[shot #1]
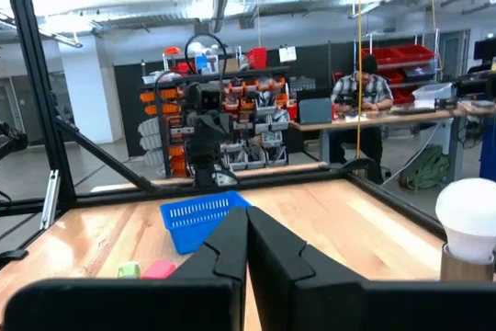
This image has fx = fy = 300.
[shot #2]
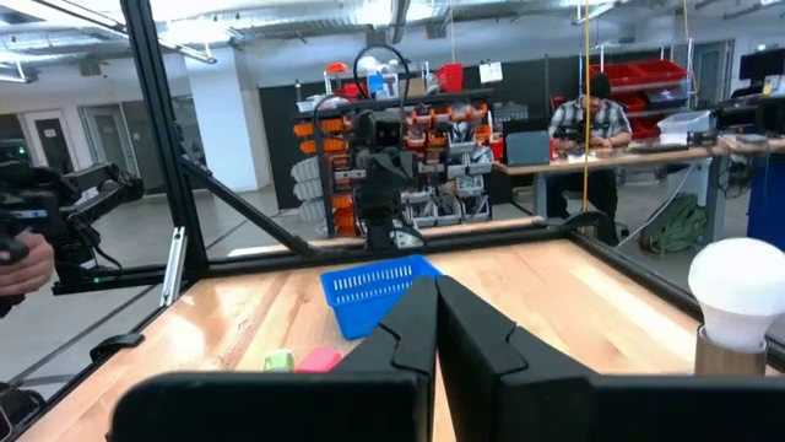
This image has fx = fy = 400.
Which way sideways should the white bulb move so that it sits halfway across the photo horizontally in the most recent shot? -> Left
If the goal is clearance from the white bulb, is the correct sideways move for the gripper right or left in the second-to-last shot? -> Left
